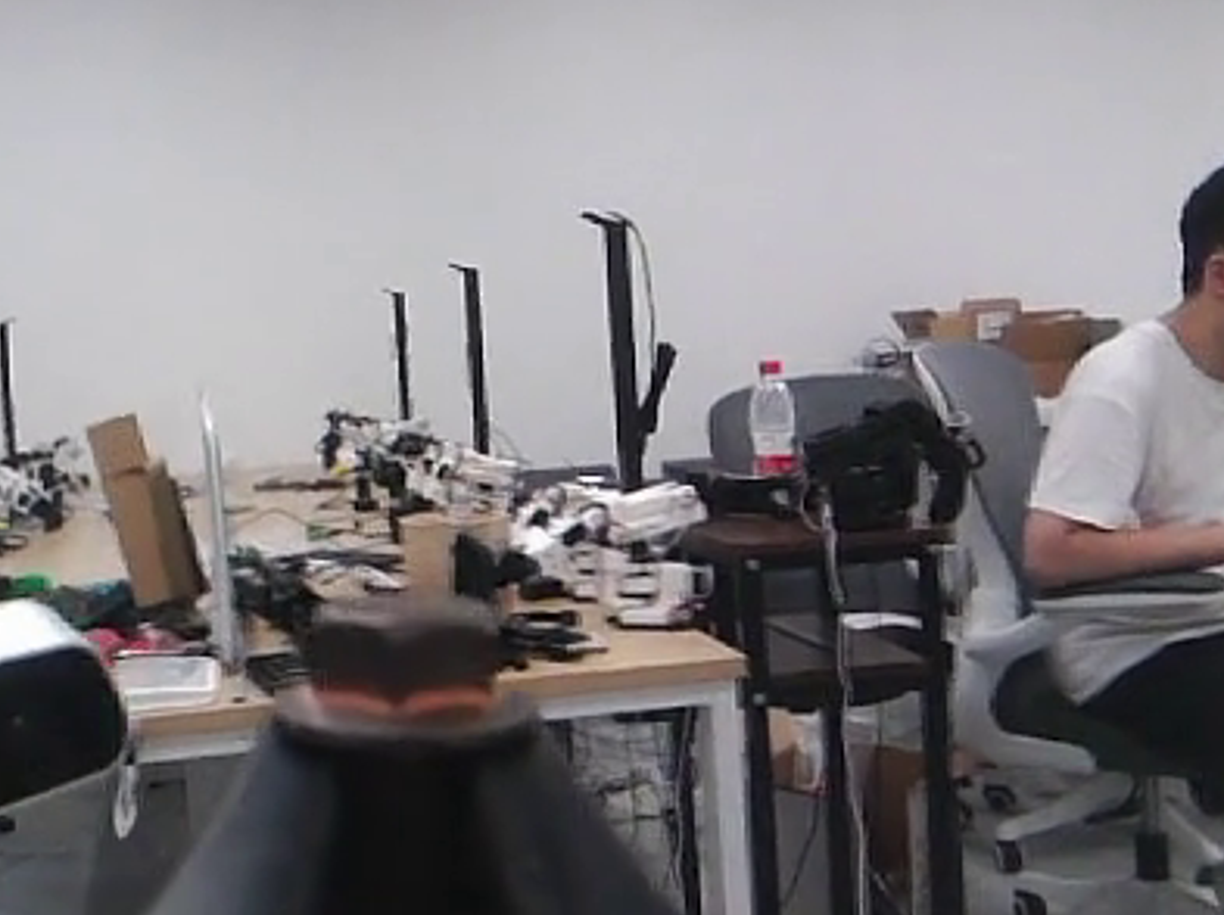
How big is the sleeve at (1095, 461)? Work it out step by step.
True size: about 18.5 cm
Edge pixels: (1082, 520), (1111, 393)
Apparent size = sqrt((1111 - 1082)^2 + (520 - 393)^2) = 130 px
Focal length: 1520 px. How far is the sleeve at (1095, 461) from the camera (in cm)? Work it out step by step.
Depth = focal length * true size / apparent size = 1520 * 18.5 / 130 = 216.3 cm
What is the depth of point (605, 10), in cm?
457.0
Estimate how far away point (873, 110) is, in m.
4.58
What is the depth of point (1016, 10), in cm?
461.0
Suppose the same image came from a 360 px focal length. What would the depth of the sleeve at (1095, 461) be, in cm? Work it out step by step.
Depth = focal length * true size / apparent size = 360 * 18.5 / 130 = 51.2 cm
